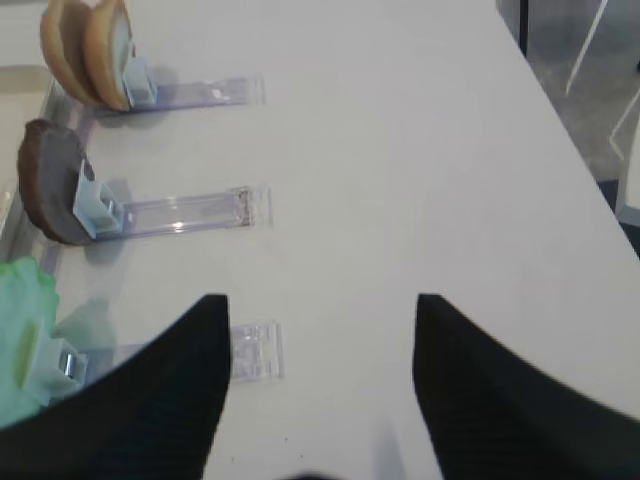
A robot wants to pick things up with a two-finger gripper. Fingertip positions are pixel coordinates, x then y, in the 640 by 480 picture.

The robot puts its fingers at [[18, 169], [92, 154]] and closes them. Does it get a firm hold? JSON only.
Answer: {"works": true}

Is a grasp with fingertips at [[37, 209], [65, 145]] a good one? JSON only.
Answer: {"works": false, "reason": "slips"}

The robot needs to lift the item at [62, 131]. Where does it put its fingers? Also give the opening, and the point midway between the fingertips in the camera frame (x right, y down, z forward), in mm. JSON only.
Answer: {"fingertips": [[2, 204], [94, 161]], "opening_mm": 64, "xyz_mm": [-187, -29, 337]}

